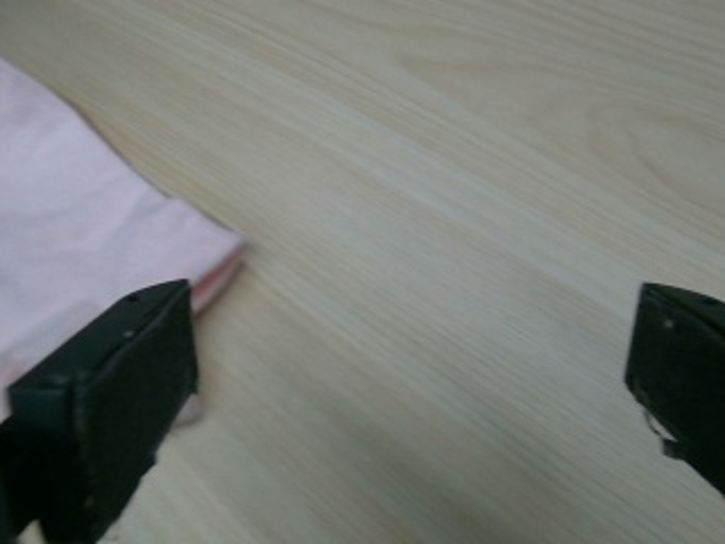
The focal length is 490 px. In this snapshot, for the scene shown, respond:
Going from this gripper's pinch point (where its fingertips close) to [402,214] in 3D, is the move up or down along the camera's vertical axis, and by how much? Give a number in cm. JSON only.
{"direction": "up", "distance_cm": 2.6}

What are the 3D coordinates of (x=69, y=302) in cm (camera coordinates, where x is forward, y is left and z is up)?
(16.3, 9.7, -1.0)

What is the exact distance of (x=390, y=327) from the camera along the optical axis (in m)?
0.15

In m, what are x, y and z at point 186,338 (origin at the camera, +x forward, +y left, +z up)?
(0.089, 0.032, -0.012)

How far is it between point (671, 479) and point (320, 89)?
17.3 cm

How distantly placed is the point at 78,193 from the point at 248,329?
0.301ft

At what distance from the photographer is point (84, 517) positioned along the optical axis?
0.06m

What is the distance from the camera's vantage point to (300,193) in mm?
174

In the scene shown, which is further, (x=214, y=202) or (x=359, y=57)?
(x=359, y=57)

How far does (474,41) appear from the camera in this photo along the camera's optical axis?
0.653ft

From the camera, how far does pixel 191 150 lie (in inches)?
7.47

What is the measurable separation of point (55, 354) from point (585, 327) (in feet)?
0.42

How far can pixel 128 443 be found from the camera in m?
0.07

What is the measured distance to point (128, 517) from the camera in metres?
0.13

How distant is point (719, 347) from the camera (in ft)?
0.23

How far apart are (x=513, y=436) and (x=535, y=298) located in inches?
1.61

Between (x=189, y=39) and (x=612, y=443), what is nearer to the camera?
(x=612, y=443)

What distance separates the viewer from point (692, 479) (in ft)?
0.39

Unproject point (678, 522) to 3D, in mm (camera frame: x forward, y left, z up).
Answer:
(116, -75, -60)

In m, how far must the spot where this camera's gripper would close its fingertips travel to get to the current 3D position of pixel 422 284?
0.04

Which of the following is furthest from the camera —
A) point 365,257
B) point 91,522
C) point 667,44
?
point 667,44

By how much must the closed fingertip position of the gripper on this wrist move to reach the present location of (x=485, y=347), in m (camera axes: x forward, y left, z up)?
(0.028, -0.026, -0.015)

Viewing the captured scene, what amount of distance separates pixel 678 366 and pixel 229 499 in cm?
11.0

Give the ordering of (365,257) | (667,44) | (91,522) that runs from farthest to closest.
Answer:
(667,44) > (365,257) > (91,522)

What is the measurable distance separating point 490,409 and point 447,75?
0.13 metres

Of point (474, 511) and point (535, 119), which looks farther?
point (535, 119)

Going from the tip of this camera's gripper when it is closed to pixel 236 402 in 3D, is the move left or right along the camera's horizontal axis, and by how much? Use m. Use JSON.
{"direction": "left", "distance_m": 0.046}
